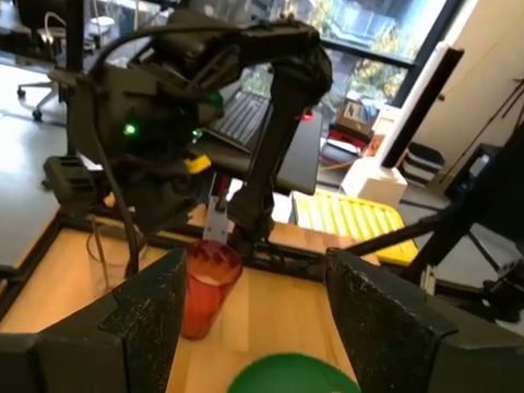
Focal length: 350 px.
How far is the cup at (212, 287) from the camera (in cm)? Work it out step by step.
Physical size ≈ 13.9 cm
Opposite edges: (210, 328), (215, 241)
Size in the image = √((215 - 210)² + (328 - 241)²) = 87 px
Distance from the camera = focal length · physical size / size in the image = 350 · 13.9 / 87 = 55.9 cm
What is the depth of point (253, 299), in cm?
67.1
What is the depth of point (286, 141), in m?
0.564
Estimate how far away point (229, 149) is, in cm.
98.4
